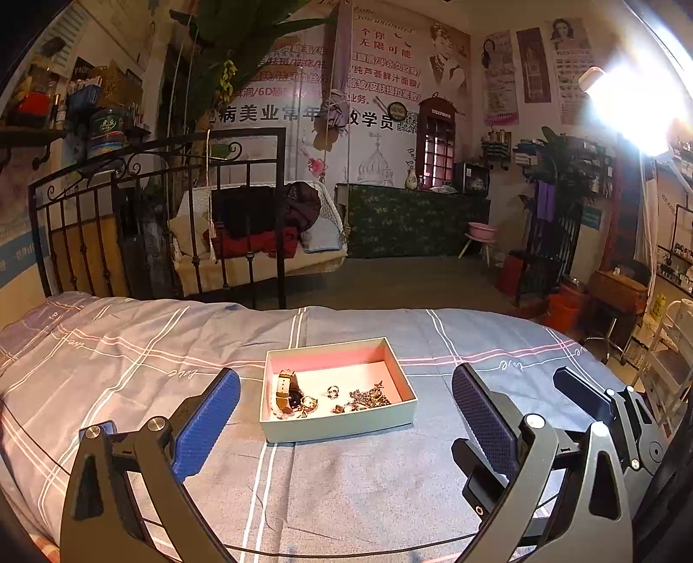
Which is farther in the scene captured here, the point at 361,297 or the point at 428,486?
the point at 361,297

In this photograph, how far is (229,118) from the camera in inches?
81.26

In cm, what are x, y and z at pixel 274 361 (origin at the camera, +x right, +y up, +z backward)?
(-12.0, -11.7, -42.3)

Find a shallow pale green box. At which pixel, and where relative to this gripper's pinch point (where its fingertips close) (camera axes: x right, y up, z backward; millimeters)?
[342, 427], offset (-5, -136, -175)

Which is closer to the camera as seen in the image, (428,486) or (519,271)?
(428,486)

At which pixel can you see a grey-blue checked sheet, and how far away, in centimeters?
(130, 358), 39.0 centimeters

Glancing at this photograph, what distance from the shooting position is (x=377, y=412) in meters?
0.305

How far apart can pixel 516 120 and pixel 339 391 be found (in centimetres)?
352.7

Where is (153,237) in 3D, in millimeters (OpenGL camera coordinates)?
(-1707, 487, -1873)

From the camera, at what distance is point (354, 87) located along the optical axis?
2310 millimetres

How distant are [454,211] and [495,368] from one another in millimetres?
2784

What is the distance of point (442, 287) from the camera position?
2119 mm

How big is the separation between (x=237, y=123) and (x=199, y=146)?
0.623m

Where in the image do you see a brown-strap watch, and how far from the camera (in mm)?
(287,390), 336 mm

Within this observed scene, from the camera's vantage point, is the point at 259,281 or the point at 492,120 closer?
the point at 259,281

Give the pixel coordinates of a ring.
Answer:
[332, 392]

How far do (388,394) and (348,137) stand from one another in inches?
111.75

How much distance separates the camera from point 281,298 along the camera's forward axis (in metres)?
1.123

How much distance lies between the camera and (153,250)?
1.875 metres

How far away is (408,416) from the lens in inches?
12.64

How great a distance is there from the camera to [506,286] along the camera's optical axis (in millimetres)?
2009
